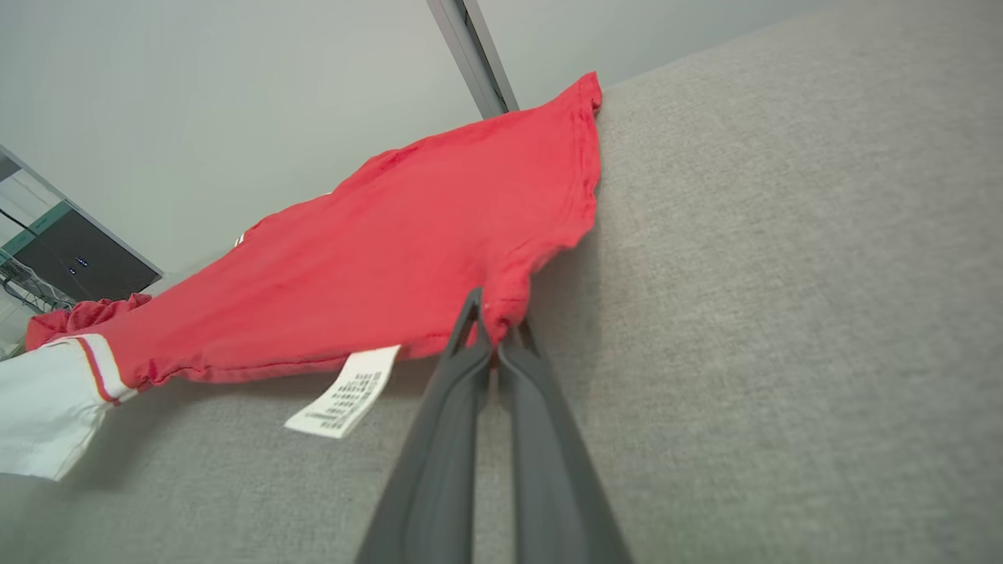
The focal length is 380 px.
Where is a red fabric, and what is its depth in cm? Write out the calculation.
Pixel: (346, 279)
Endpoints: (119, 370), (593, 188)
Span in pixels = √((593 − 119)² + (370 − 188)²) = 508 px
Actual span ≈ 28.9 cm
Depth = focal length × actual span ÷ span in pixels = 380 × 28.9 ÷ 508 = 21.6 cm
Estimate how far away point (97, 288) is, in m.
1.635
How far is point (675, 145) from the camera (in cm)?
21.4
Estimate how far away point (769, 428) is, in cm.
10.9
